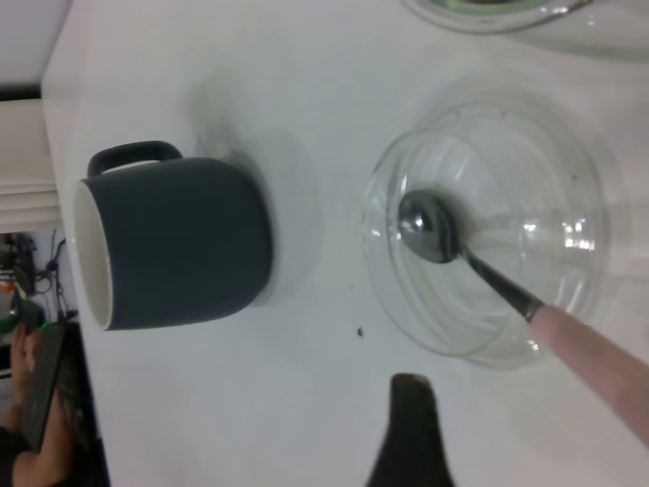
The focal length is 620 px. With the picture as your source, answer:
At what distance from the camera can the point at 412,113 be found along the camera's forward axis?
0.739ft

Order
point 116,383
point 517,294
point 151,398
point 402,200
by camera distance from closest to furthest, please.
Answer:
point 517,294 < point 402,200 < point 151,398 < point 116,383

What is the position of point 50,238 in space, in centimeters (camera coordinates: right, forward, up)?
(-59.0, 136.3, 2.3)

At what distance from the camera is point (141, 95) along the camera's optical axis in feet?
1.567

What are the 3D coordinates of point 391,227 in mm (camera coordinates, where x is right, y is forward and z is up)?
(29, 245, 9)

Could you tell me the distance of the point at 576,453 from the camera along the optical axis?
18.8cm

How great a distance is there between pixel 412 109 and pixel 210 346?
26.9 centimetres

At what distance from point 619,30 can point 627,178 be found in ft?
0.122

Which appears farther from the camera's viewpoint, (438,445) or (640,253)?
(640,253)

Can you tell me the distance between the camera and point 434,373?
0.778ft

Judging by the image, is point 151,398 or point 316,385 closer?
point 316,385

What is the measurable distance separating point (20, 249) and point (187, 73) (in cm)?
150.7

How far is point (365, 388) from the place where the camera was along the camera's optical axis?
0.279 meters

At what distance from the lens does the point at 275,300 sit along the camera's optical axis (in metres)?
0.341

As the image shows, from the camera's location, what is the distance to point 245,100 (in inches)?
13.13

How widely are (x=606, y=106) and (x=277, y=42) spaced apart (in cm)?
17.6

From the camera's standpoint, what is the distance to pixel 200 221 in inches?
12.09

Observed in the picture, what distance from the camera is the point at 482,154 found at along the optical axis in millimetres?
200

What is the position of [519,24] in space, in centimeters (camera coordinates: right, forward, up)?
(5.8, 18.1, 6.5)

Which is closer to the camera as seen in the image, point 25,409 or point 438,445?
point 438,445

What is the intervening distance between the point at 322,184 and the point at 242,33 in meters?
0.103

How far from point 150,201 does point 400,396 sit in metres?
0.217

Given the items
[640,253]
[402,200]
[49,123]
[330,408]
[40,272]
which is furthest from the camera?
[40,272]
